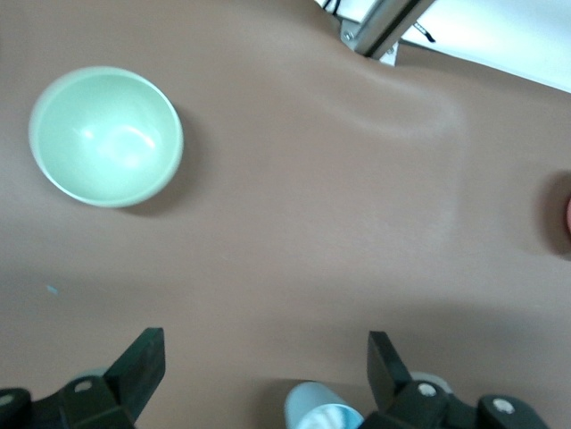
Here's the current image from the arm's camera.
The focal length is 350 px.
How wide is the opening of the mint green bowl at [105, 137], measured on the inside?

around 5 inches

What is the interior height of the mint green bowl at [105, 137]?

around 2 inches

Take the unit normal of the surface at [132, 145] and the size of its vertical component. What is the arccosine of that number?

around 7°

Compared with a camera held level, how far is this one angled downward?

around 79°

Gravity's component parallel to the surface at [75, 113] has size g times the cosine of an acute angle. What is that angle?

around 38°

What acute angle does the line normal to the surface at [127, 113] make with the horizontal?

around 59°

